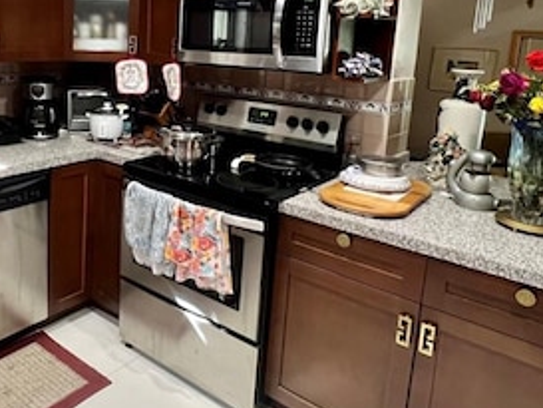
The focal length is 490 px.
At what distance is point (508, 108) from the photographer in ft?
5.98

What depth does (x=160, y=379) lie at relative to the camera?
2336 mm

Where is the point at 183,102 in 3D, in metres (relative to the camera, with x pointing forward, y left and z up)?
(2.75, 0.52, 0.59)

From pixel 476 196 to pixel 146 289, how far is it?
1.38m

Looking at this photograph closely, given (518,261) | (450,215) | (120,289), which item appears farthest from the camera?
(120,289)

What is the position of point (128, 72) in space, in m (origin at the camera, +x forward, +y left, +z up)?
(2.50, 0.78, 0.71)

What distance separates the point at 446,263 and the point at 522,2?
149 inches

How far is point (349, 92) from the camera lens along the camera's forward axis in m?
2.43

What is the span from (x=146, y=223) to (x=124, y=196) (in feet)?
0.70

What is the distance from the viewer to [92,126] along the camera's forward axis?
244 cm

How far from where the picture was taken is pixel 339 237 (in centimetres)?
188

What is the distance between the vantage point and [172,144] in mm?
2215

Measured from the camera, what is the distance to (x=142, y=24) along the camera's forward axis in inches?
97.4

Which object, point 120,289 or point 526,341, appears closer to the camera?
point 526,341

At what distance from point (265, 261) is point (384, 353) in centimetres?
48

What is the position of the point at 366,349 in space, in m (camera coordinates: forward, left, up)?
(1.97, -0.28, -0.47)

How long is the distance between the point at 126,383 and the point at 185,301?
0.48 metres

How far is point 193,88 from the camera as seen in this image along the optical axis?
2.72 meters

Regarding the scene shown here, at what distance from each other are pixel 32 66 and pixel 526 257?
2.45 metres

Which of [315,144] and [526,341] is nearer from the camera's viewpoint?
[526,341]

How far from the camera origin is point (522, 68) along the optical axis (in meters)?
4.84

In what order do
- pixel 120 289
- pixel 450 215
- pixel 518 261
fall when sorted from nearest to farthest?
pixel 518 261 < pixel 450 215 < pixel 120 289

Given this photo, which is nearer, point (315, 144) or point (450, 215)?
point (450, 215)
